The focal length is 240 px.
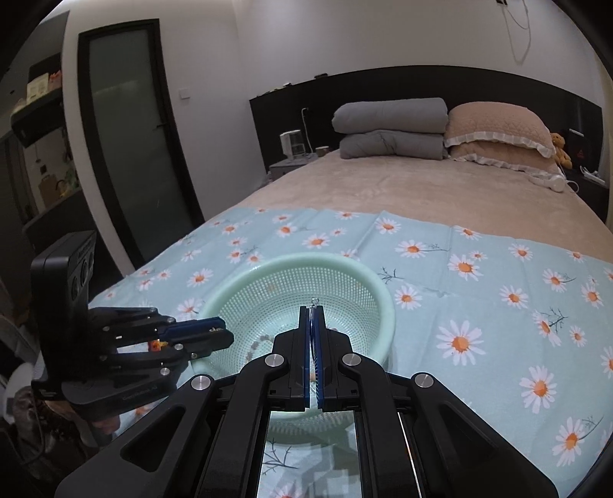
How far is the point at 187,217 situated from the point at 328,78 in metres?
1.527

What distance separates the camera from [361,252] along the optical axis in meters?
0.411

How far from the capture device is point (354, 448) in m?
0.159

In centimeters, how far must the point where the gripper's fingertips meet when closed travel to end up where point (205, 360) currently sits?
14.1

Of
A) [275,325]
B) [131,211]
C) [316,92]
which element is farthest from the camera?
[316,92]

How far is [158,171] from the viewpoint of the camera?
1386 mm

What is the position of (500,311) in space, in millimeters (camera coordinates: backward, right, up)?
(-236, 270, -79)

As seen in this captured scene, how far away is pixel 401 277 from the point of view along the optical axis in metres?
0.340

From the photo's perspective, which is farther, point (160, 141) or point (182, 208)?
point (182, 208)

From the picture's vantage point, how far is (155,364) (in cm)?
12.0

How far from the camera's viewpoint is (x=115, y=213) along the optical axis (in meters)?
1.175

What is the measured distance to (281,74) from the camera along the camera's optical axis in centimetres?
159.3

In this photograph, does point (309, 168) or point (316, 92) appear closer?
point (309, 168)

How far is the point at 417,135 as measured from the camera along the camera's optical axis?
1003 mm

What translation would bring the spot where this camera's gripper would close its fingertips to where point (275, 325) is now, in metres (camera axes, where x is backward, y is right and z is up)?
(-0.181, -0.043, -0.061)

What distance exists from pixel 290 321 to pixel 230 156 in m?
1.945

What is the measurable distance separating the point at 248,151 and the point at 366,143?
1294 mm

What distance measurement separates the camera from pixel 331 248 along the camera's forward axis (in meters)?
0.448

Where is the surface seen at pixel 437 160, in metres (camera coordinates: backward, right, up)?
(-0.980, 0.658, 0.469)

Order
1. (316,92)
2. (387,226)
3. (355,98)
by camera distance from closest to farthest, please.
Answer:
(387,226), (355,98), (316,92)

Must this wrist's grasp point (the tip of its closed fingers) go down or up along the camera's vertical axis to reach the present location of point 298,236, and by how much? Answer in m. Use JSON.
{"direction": "up", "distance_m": 0.077}

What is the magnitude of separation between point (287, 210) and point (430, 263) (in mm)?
453

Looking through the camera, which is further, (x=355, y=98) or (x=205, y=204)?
(x=205, y=204)

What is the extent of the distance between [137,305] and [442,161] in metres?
1.321

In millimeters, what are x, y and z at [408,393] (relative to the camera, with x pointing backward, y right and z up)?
(-64, 34, -47)

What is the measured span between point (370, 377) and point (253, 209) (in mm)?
748

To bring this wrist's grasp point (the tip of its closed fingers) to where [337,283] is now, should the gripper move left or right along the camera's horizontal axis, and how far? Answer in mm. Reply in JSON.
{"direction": "right", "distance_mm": 38}
